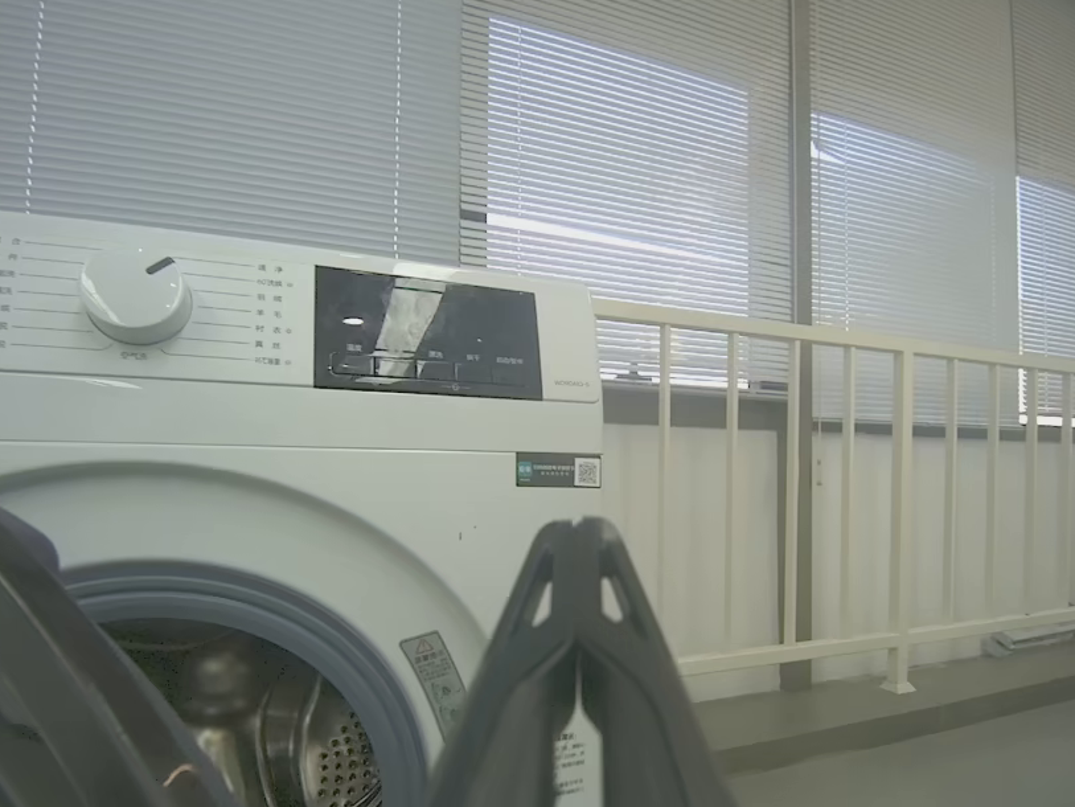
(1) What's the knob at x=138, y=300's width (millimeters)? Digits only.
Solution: 58
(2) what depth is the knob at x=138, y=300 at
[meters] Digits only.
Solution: 0.347
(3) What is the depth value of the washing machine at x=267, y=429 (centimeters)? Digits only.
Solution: 37.7
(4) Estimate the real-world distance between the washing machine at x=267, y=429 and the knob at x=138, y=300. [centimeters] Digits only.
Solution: 9.5
